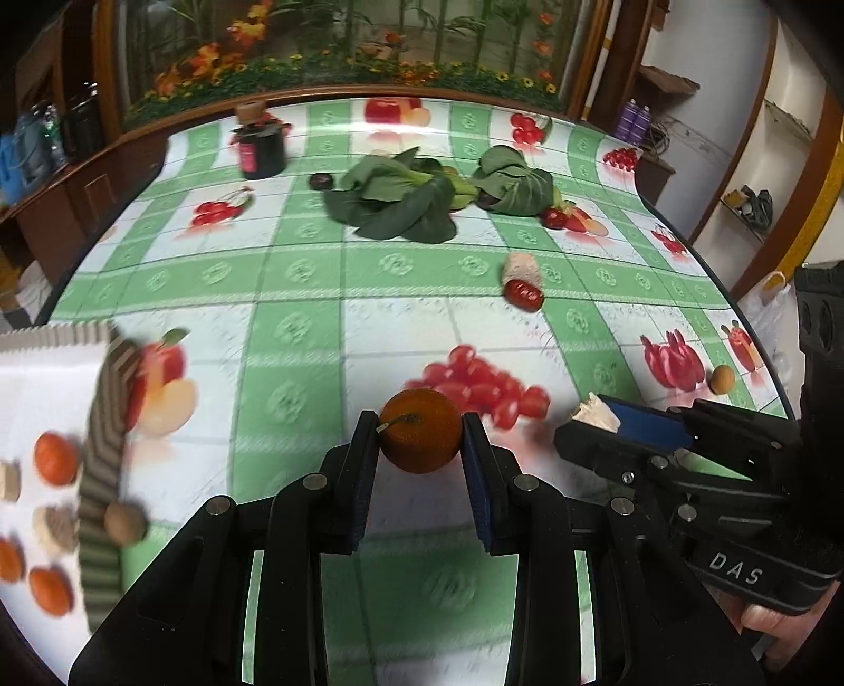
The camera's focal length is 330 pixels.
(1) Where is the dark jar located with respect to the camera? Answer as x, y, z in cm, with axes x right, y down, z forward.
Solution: (-17.1, -22.2, 26.9)
